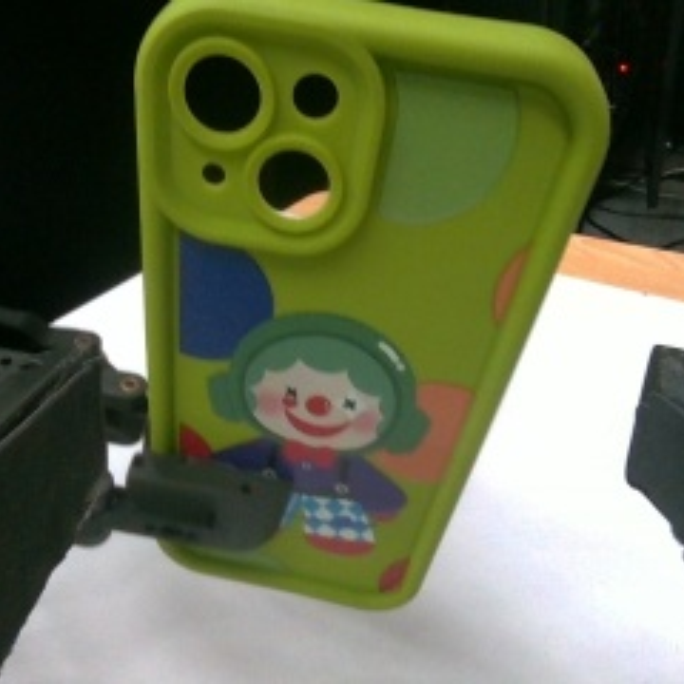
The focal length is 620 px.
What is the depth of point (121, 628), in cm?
28.5
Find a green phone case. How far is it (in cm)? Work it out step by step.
Location: (363, 286)
Endpoints: (146, 304), (540, 304)
Size in pixels = 540 - 146 = 394 px
Physical size ~ 7.6 cm
Depth = focal length * physical size / size in pixels = 620 * 7.6 / 394 = 12.0 cm
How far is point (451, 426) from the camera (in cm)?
13.2
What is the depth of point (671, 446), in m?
0.081
